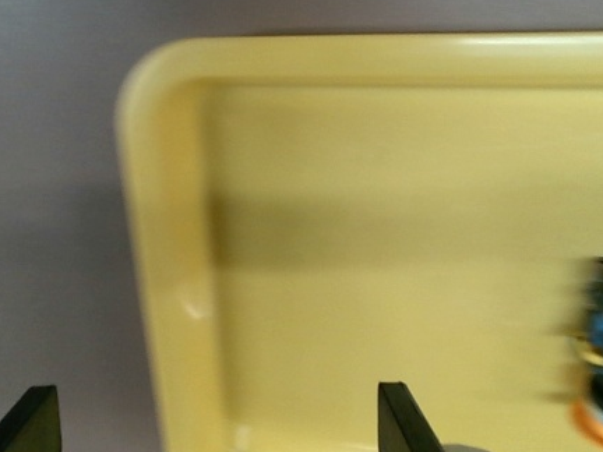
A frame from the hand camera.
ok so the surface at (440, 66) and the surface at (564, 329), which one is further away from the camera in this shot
surface at (564, 329)

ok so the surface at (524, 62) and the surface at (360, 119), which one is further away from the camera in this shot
surface at (360, 119)

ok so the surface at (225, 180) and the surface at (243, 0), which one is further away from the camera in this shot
surface at (225, 180)

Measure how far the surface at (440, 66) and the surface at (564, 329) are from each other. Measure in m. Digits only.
0.142

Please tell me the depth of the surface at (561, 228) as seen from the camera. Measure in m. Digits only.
0.237

